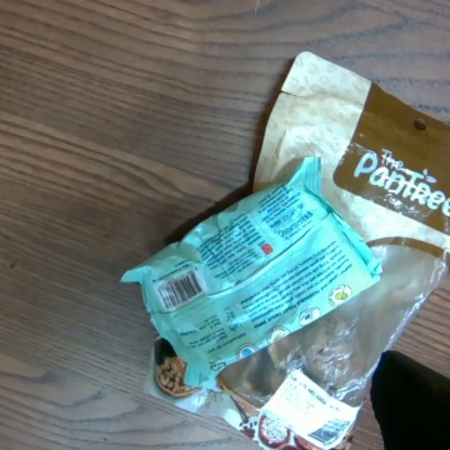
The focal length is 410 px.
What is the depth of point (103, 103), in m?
0.256
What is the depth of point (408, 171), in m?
0.207
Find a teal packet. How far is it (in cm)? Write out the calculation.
Location: (274, 261)
Endpoints: (159, 331), (342, 220)
Size in pixels = sqrt((342 - 159)^2 + (331 - 220)^2) = 214 px
True size ≈ 11.6 cm
Distance from the camera = focal length * true size / size in pixels = 410 * 11.6 / 214 = 22.2 cm
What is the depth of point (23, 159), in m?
0.267
